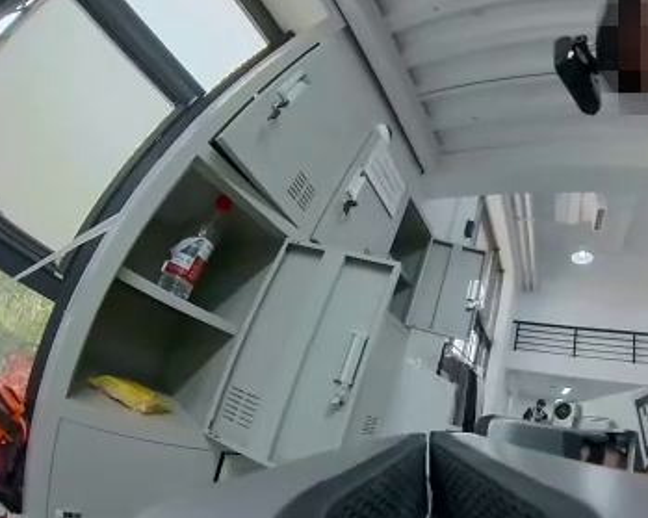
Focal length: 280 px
Question: Are the camera and the open door @ 342,355 separated by more than 1.2 meters? Return a boolean.
Answer: false

Question: Measure the straight-line distance from the surface at 342,177 to the open door @ 342,355. Reply in plain English.
Answer: It's about 0.477 meters.

Question: Could you check if the surface at 645,257 is closer to the camera than 2 meters? Return a boolean.
Answer: false

